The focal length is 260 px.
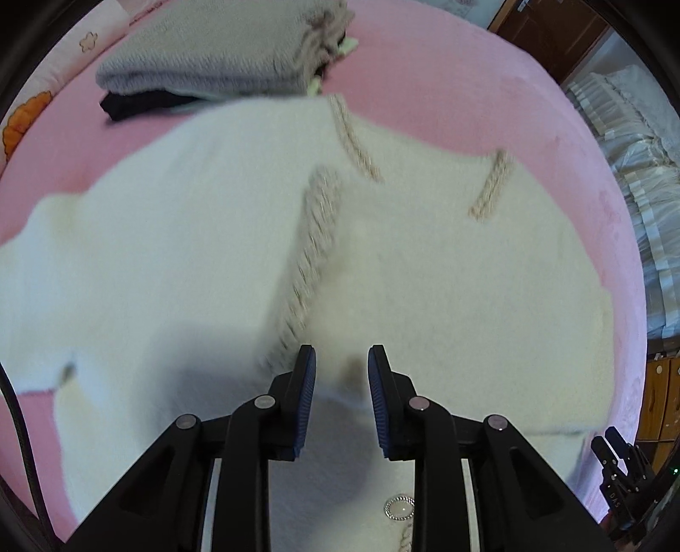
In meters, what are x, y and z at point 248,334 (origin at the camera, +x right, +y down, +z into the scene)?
(-0.053, 0.027, 0.146)

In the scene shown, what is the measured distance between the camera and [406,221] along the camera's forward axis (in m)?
0.18

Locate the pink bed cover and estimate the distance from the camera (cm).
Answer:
(446, 106), 25.4 cm

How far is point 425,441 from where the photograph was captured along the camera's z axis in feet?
0.20

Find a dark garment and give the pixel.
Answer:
[136,104]

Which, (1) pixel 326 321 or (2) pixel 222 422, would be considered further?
(1) pixel 326 321

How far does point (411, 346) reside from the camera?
0.16 m

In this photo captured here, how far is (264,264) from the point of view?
0.16m

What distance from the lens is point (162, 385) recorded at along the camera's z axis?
0.13 m

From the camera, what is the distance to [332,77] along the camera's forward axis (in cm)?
24.0

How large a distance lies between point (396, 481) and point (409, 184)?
0.22 m

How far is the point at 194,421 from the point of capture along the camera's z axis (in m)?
0.07

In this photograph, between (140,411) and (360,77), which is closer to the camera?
(140,411)

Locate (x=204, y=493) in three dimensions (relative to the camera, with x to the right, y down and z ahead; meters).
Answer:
(-0.038, 0.058, 0.050)

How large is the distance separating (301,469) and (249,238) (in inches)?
5.86

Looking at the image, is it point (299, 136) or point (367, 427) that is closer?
point (367, 427)

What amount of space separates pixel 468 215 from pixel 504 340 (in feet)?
0.35

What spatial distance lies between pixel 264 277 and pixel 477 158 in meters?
0.25

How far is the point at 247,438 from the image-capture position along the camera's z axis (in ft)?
0.20
